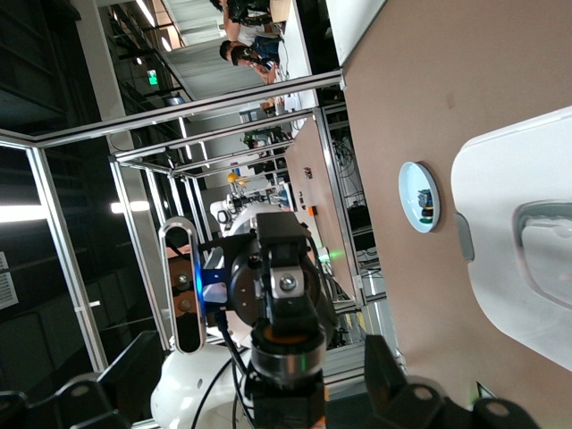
Distance of the surface at (426,160) relative to the surface at (78,277)?
a: 2624 mm b: 625 mm c: 1281 mm d: 5377 mm
c
Which is closer: the surface at (249,271), the surface at (487,105)?
a: the surface at (487,105) b: the surface at (249,271)
b
which is nearer, the surface at (78,277) or the surface at (498,255)
a: the surface at (78,277) b: the surface at (498,255)
b
Of the surface at (476,117) and the surface at (552,114), which lies nearer to the camera?
a: the surface at (476,117) b: the surface at (552,114)
b
